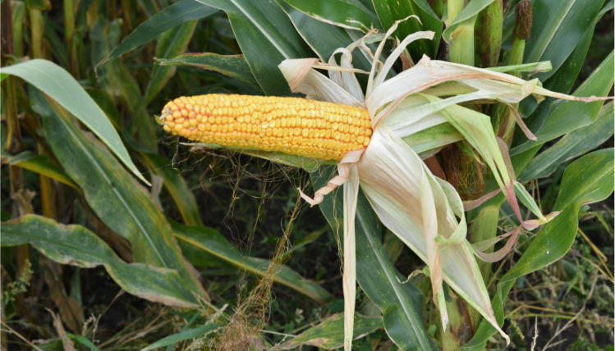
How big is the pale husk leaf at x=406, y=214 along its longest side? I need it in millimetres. 200 mm
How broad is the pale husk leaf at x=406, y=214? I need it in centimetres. 6.0 cm
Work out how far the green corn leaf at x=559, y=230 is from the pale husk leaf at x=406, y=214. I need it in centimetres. 12.8 cm
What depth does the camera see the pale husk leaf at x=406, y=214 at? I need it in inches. 24.6 in
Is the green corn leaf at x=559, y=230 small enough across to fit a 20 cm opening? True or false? true
